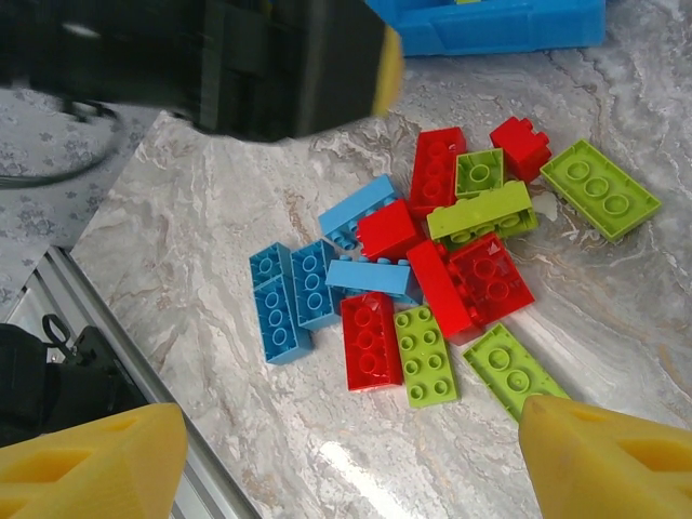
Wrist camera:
Judging by the image, how wide do you think the green brick @ x=601, y=191 is?
A) 1.9 cm
B) 6.1 cm
C) 3.4 cm
Answer: C)
I'd like the real length of the green brick @ x=601, y=191, please.
A) 6.5 cm
B) 11.8 cm
Answer: A)
